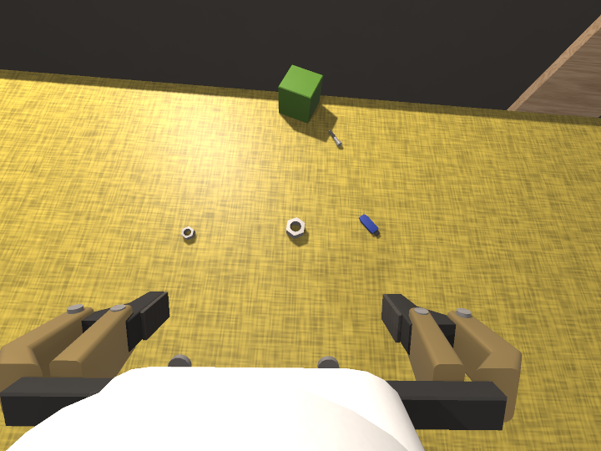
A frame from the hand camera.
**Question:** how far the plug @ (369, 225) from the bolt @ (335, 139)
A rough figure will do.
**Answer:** 165 millimeters

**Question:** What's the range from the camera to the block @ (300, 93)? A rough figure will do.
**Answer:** 435 millimeters

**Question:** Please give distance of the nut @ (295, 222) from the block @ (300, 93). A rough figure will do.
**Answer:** 210 millimeters

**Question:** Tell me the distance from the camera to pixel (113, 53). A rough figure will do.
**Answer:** 701 millimeters

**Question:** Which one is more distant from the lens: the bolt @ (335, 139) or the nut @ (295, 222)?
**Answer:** the bolt

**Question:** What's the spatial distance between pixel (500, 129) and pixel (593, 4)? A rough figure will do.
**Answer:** 362 millimeters

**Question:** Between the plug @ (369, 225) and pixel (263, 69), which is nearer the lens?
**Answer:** the plug @ (369, 225)

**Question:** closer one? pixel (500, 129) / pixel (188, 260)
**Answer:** pixel (188, 260)

